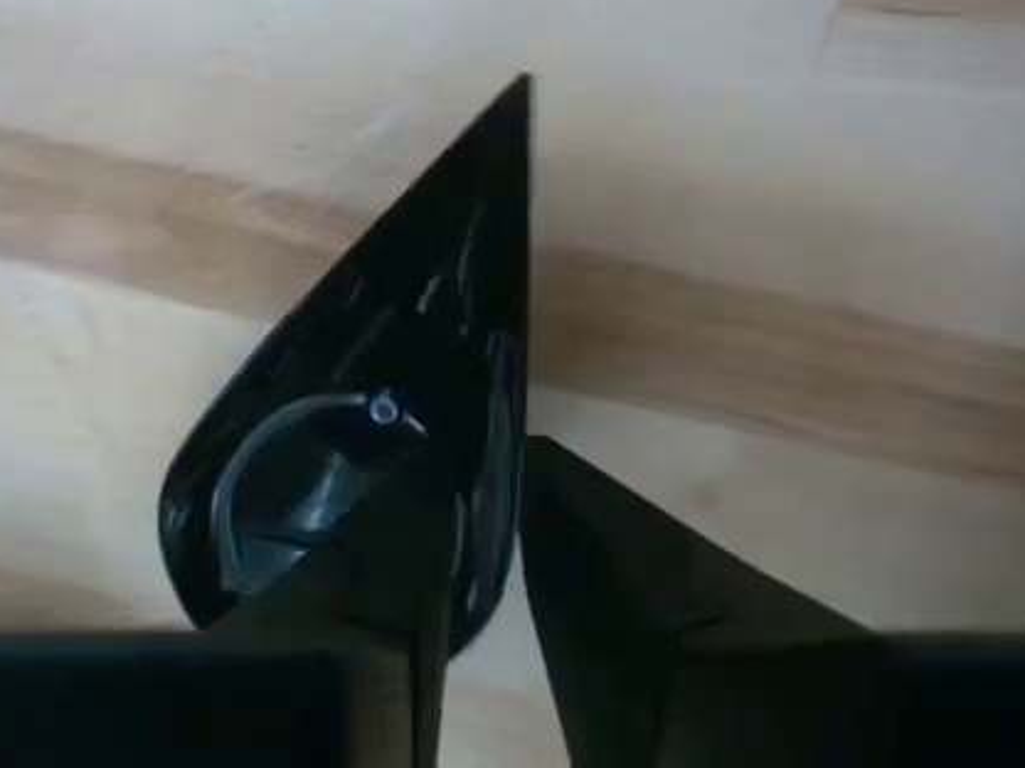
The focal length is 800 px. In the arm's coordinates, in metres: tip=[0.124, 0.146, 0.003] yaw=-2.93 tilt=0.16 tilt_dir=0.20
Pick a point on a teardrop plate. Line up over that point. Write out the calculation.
Teardrop plate: at (358, 414)
Spot straight below the gripper: (485, 469)
Offset right in the image ≈ -0.015 m
Offset up in the image ≈ 0.012 m
Image right, in the arm's axes = (cos(yaw), sin(yaw)) = (cos(-2.93), sin(-2.93)) = (-0.978, -0.210)
Image up, in the arm's axes = (-sin(yaw), cos(yaw)) = (0.210, -0.978)
Move = offset right × image right + offset up × image up = -0.015 × (-0.978, -0.210) + 0.012 × (0.210, -0.978) = (0.017, -0.009) m
Goal = tip + move = (0.124, 0.146) + (0.017, -0.009) = (0.141, 0.137) m
Length of the move = √(0.017² + (-0.009)²) = 0.019 m
Lined up before moving (within 0.02 m)? 0.019 < 0.02, so yes
